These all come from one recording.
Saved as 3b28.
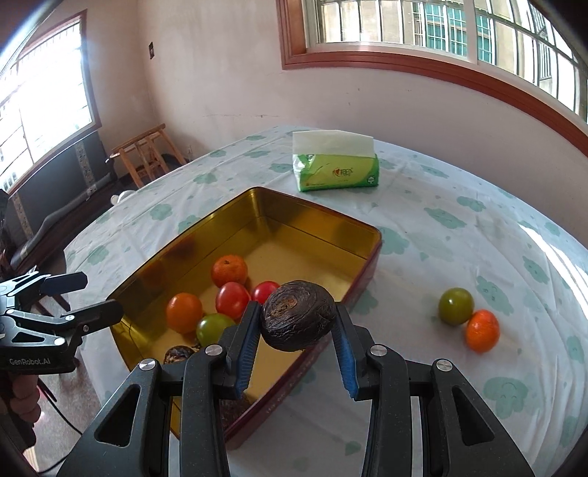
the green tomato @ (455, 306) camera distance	0.16 m
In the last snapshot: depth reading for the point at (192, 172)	0.47 m
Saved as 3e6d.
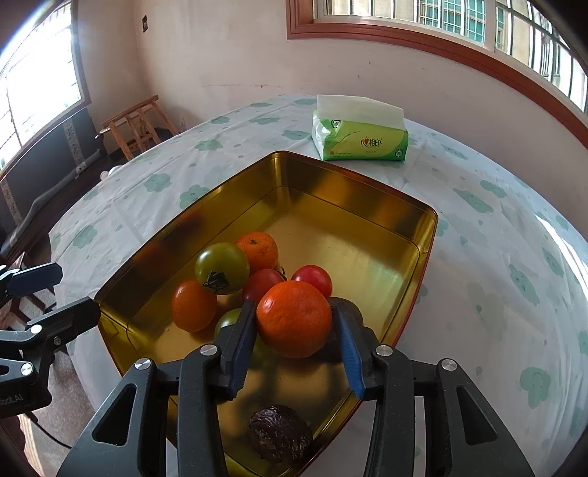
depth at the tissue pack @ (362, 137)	0.27 m
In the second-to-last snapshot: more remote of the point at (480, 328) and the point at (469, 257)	the point at (469, 257)
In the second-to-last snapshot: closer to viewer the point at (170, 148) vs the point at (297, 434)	the point at (297, 434)
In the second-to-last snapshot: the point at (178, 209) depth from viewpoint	0.36 m
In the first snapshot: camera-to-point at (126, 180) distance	1.91 m
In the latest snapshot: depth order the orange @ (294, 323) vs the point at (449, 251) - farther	the point at (449, 251)
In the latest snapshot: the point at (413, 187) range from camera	0.26 m
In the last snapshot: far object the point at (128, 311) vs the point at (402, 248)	the point at (402, 248)
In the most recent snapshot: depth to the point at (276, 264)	0.19 m
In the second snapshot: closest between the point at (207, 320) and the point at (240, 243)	the point at (207, 320)
